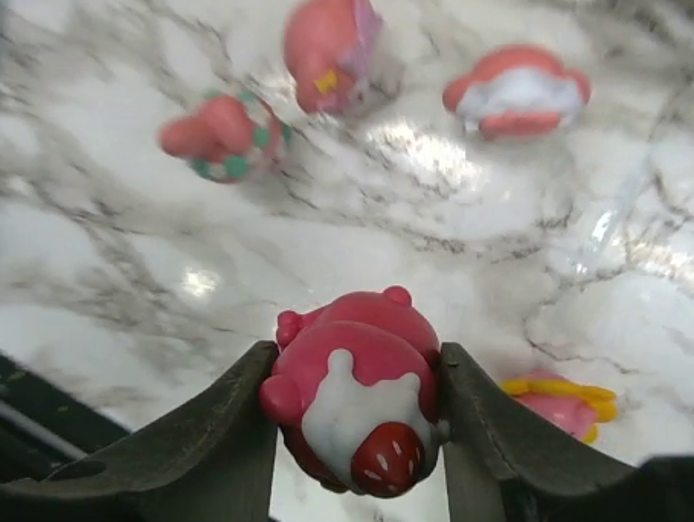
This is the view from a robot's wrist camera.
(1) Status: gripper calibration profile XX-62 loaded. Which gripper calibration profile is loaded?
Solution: The loaded gripper calibration profile is XX-62.
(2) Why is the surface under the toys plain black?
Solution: It isn't plain black; it is white with grey, marble-like veins.
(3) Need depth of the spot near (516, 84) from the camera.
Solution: 22.9 cm
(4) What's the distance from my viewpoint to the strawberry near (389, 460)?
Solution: 10.5 cm
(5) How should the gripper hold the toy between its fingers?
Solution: Gently but firmly, without squeezing too hard
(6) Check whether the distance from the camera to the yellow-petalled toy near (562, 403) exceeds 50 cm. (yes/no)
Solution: no
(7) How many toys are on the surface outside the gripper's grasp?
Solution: Four toys
